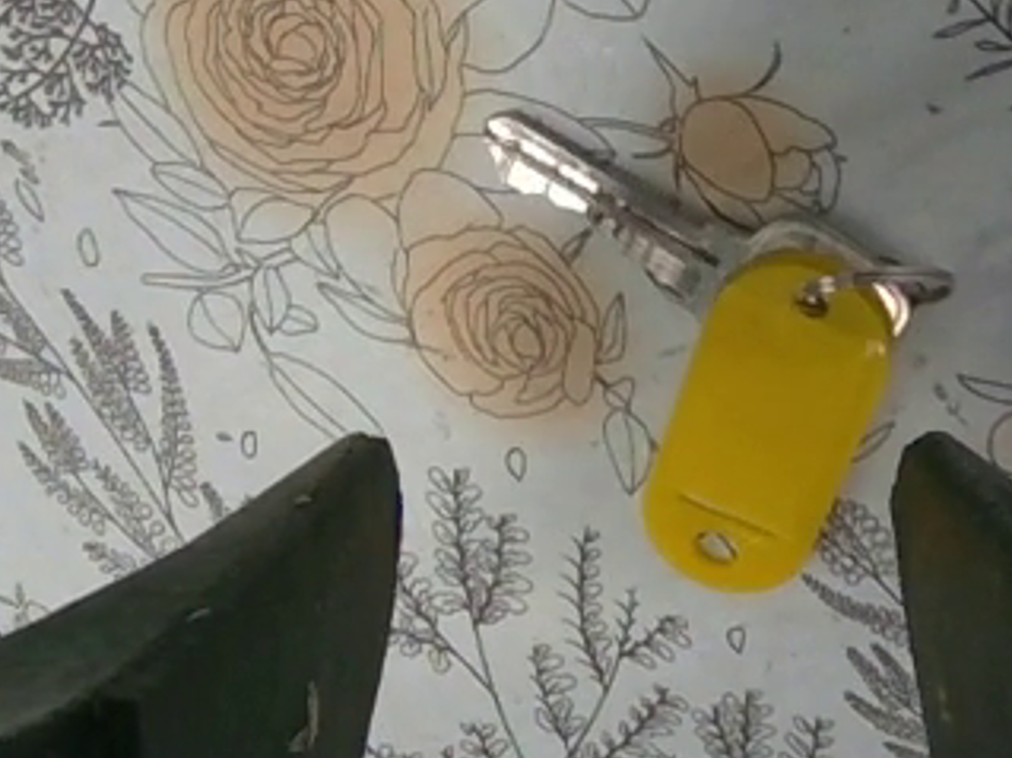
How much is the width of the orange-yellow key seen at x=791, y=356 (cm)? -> roughly 2.2 centimeters
